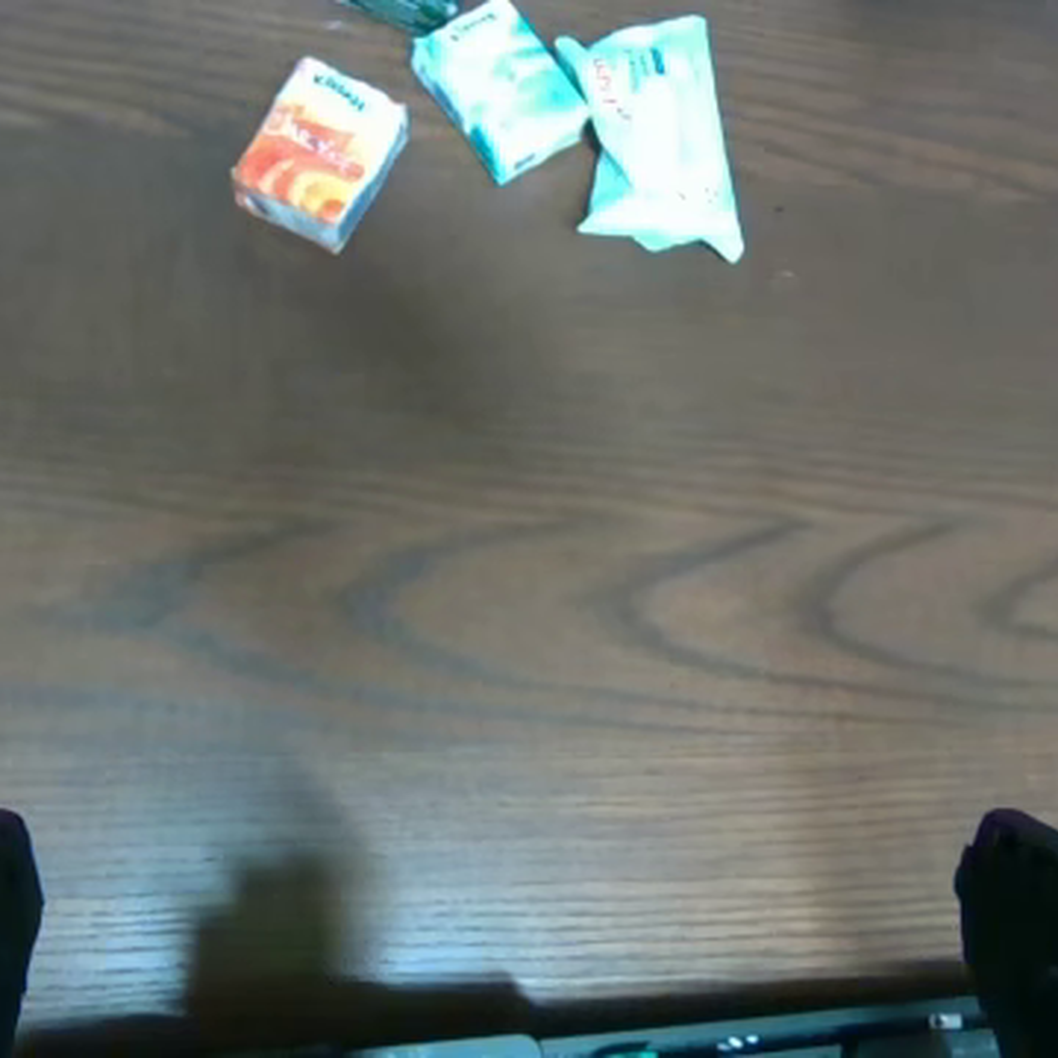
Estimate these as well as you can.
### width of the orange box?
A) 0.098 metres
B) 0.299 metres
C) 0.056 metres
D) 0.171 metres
C

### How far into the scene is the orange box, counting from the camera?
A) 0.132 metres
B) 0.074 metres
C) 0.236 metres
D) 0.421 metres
D

